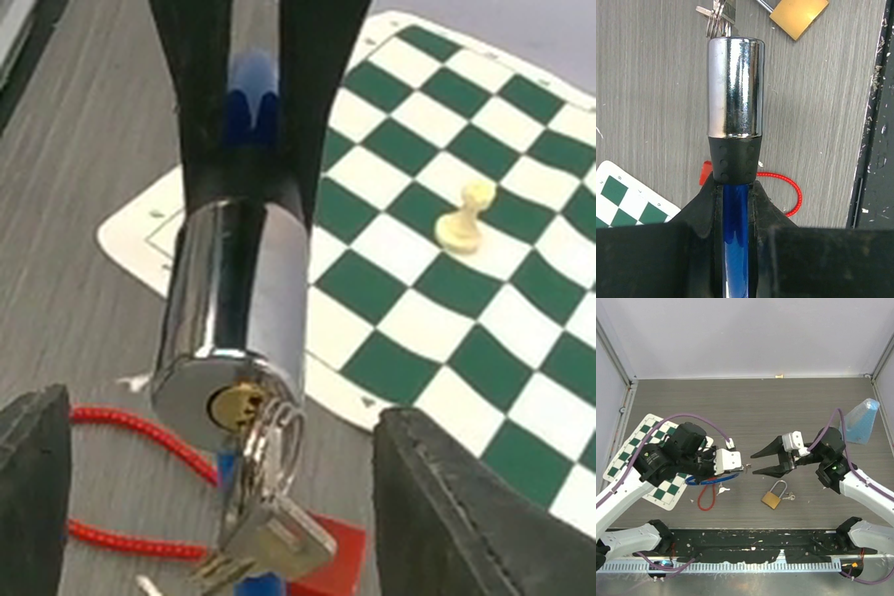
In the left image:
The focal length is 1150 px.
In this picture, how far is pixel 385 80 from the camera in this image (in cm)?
68.7

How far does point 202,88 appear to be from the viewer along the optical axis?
0.214 m

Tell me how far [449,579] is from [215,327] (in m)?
0.092

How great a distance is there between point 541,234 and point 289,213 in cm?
44.2

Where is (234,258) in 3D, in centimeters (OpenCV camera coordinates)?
(-1.1, -0.7, 19.3)

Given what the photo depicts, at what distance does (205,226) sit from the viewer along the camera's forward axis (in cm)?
20.1

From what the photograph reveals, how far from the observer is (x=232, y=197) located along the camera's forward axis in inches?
8.09

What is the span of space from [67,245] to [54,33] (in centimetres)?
16.6

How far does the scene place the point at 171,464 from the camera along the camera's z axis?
46.6 centimetres

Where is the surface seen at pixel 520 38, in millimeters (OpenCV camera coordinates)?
(153, -180, 802)

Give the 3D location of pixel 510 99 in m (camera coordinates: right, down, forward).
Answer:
(0.128, -0.121, 0.706)

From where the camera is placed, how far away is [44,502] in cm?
12.9

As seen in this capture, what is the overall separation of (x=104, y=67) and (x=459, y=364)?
0.834ft

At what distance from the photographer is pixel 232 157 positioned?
21.6 cm

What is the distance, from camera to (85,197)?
55.5 cm

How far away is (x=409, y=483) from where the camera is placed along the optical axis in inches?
4.60
